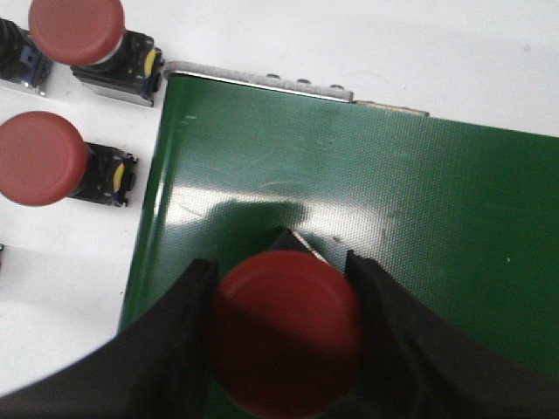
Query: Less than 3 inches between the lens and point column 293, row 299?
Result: nope
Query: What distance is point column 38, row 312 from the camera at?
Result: 9.3 inches
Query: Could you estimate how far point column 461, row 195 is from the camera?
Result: 7.0 inches
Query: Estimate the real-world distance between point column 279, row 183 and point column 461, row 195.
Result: 2.9 inches
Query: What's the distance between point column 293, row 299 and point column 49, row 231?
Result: 7.5 inches
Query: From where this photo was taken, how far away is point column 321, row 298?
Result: 4.1 inches
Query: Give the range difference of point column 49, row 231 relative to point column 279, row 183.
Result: 2.6 inches
